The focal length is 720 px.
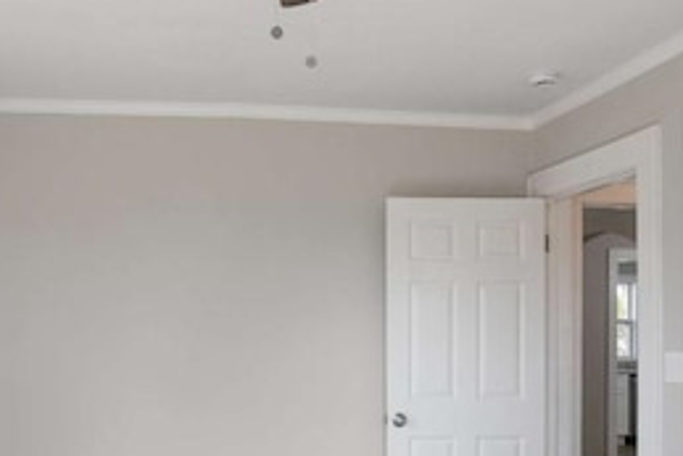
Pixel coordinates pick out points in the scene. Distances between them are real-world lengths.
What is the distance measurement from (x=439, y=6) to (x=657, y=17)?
852mm

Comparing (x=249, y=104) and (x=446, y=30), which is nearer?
(x=446, y=30)

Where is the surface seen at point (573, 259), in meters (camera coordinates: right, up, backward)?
(1.23, -0.21, -4.34)

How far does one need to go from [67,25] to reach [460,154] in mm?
2331

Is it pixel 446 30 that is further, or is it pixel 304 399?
pixel 304 399

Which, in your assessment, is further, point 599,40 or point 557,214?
point 557,214

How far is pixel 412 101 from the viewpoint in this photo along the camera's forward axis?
4085 mm

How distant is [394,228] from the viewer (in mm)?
4013

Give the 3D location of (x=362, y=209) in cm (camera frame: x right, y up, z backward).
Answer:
(9, 8, -417)

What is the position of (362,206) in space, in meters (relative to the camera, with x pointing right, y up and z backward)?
(0.09, 0.10, -4.17)

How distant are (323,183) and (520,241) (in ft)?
3.61

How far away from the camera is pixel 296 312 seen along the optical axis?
3969 millimetres

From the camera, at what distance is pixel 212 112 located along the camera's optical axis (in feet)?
13.0

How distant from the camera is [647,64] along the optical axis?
355cm

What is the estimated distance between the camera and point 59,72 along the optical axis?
334cm

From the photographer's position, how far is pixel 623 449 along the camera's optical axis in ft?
28.1

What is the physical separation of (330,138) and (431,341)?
1.24m

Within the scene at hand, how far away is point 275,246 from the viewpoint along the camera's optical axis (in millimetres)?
3995

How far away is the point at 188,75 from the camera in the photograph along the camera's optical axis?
138 inches

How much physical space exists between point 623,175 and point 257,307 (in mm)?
1849

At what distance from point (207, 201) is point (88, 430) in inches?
54.8
